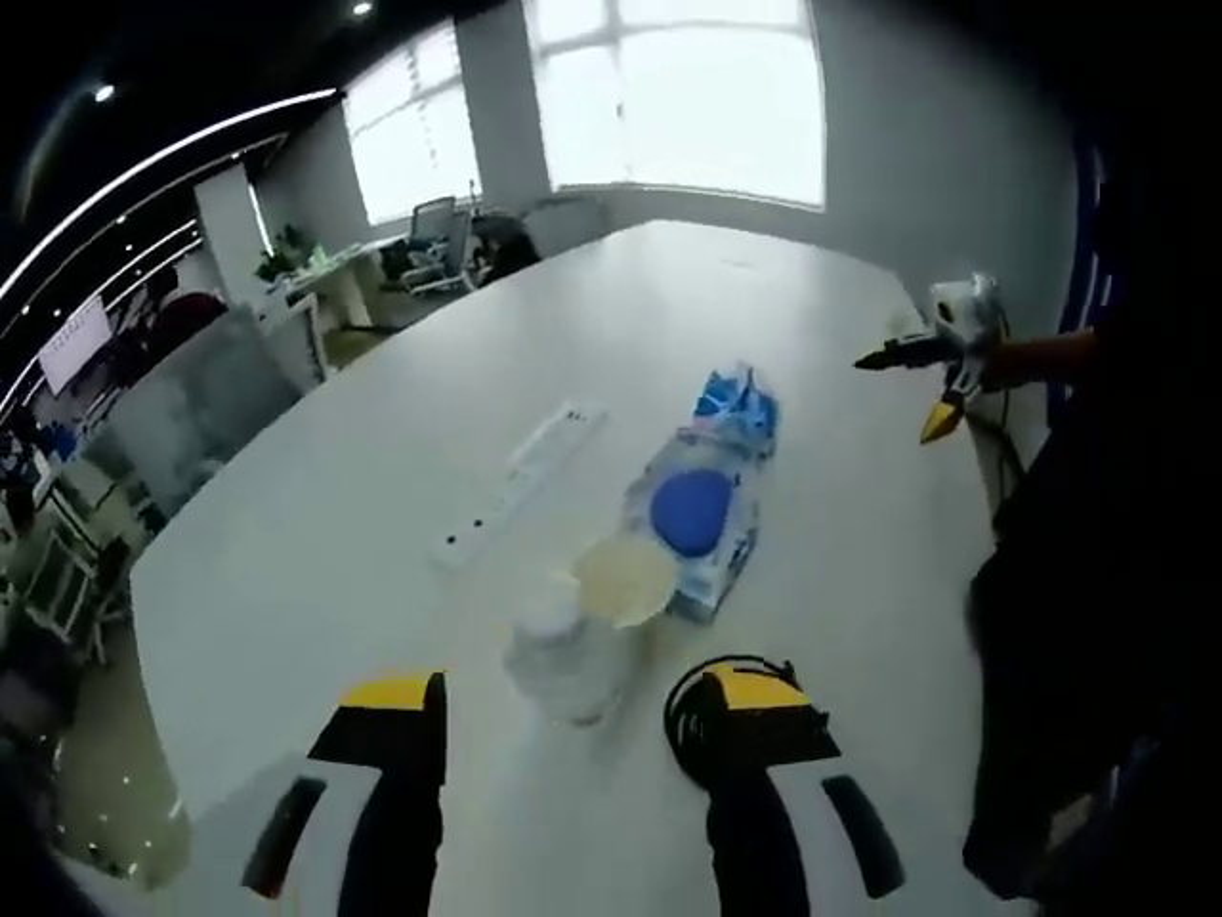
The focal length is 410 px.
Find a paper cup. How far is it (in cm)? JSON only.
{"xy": [625, 574], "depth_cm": 28.1}
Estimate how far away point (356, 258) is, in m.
2.509
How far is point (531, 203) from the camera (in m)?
2.191
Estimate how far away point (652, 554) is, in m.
0.285
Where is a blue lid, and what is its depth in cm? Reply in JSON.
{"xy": [695, 512], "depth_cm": 38.4}
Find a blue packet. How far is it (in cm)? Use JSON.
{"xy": [737, 409], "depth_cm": 47.8}
